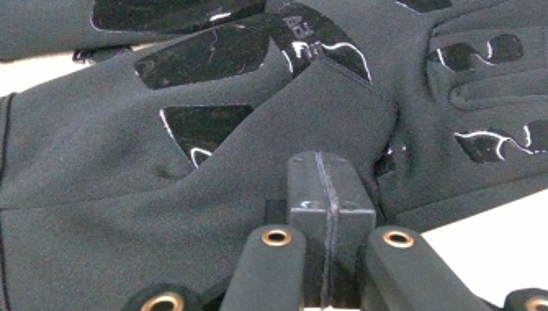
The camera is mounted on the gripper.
**Question:** Determine whether the spot at x=511, y=28 is positioned at a distance of less than 6.9 cm from the camera.
[A] Yes
[B] No
**Answer:** [B]

**Question:** Does the spot at x=494, y=100 fall at a range of less than 20 cm from the camera?
[A] Yes
[B] No
**Answer:** [A]

**Question:** Distance from camera to the spot at x=175, y=15: does it exceed 8 cm?
[A] Yes
[B] No
**Answer:** [A]

**Question:** i need the depth for the spot at x=396, y=102
[A] 7.4 cm
[B] 13.1 cm
**Answer:** [B]

**Question:** Is distance camera to the spot at x=465, y=128 smaller than 20 cm?
[A] No
[B] Yes
**Answer:** [B]

